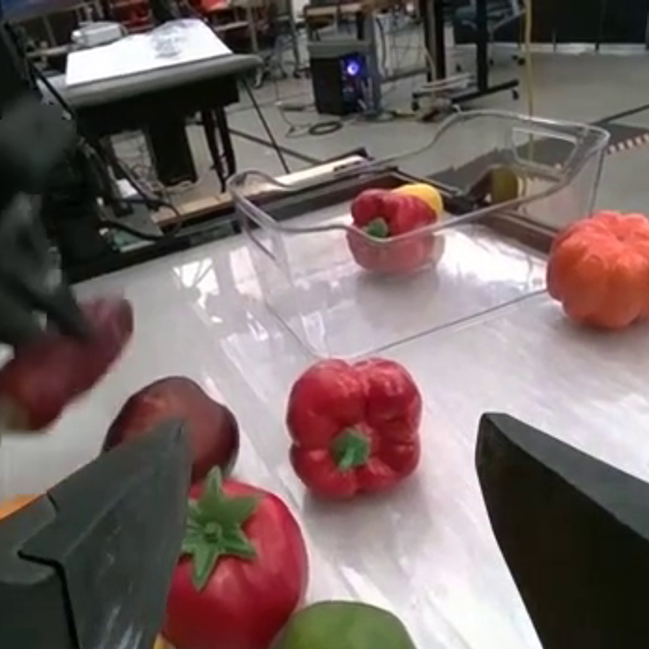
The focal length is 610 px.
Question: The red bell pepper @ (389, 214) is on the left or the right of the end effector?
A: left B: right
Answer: B

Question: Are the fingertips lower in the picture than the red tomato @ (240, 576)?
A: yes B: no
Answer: B

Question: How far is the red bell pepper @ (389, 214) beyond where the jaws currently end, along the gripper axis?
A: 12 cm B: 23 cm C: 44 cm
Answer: C

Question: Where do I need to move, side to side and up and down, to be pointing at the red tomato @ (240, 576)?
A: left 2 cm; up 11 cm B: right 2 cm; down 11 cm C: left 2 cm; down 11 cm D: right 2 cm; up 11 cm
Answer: C

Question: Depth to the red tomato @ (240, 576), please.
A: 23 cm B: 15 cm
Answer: A

